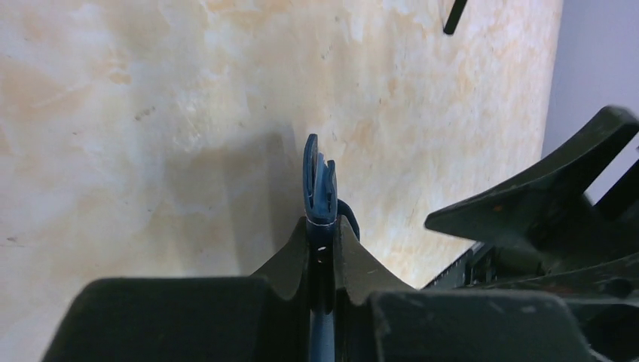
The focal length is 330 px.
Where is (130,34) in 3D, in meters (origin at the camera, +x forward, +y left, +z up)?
(0.124, 0.075, 0.056)

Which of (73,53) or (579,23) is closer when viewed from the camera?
(73,53)

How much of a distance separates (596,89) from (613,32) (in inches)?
3.69

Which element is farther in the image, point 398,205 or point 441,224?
point 398,205

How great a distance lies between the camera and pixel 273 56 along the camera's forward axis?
0.561 feet

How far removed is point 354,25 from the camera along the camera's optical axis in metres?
0.209

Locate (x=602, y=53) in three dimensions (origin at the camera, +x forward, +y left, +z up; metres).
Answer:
(0.571, -0.493, 0.226)

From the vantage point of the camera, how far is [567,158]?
0.586 feet

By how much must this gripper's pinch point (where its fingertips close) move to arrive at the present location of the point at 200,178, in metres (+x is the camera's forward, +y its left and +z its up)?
(0.004, 0.059, 0.021)

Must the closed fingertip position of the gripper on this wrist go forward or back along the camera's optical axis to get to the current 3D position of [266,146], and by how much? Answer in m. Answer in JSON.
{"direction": "forward", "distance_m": 0.028}

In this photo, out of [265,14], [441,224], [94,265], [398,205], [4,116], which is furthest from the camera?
[398,205]

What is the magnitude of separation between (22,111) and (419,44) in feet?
0.838

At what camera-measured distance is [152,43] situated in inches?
5.11

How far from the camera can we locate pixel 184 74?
0.141 metres

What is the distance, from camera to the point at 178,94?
0.460 ft

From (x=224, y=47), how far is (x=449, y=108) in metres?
0.242

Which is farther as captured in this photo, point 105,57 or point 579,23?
point 579,23

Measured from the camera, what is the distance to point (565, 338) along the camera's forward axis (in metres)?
0.031

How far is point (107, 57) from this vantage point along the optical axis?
0.120m

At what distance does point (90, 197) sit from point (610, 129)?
24.2 cm

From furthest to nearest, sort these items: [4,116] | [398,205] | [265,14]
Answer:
[398,205]
[265,14]
[4,116]

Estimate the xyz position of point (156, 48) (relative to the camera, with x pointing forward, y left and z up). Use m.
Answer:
(0.131, 0.068, 0.054)

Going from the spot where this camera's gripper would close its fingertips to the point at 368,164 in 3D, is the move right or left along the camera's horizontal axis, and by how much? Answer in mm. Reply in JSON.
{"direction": "right", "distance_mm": 33}

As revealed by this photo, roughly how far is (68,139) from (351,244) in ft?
0.352

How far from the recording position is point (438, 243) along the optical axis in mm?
359

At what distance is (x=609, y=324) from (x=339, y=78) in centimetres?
18.4

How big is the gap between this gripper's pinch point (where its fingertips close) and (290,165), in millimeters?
54
